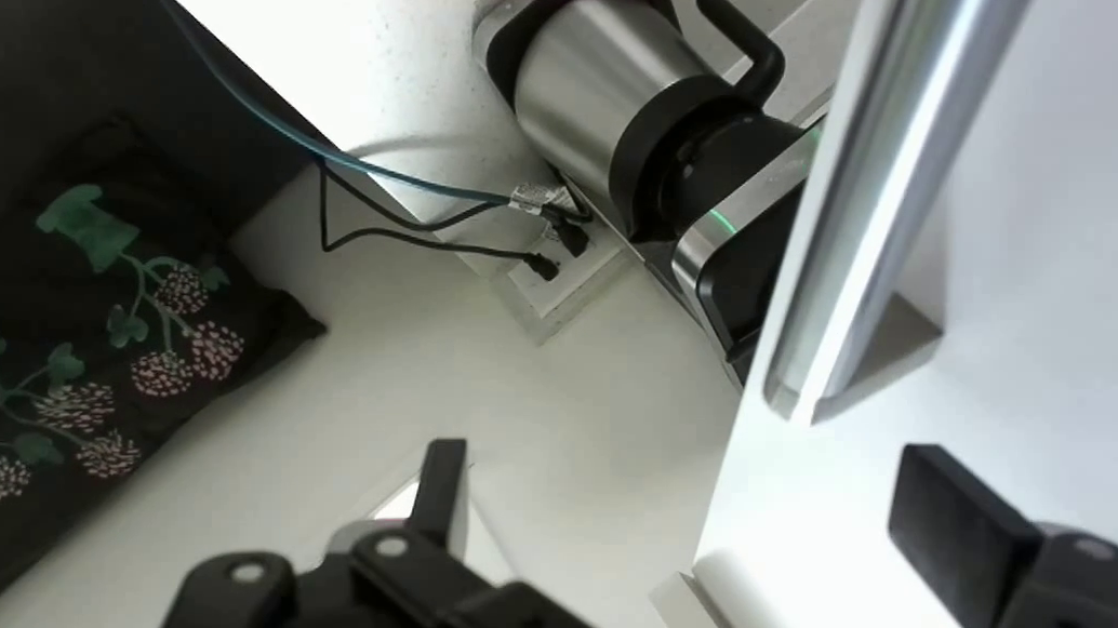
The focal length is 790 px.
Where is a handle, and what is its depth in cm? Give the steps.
Pixel: (890, 196)
Opposite edges: (813, 162), (928, 214)
Apparent size = sqrt((928 - 813)^2 + (214 - 162)^2) = 126 px
True size ≈ 2.0 cm
Depth = focal length * true size / apparent size = 790 * 2.0 / 126 = 12.5 cm
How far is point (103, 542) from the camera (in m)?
1.074
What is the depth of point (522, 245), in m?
0.846
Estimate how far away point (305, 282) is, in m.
1.068
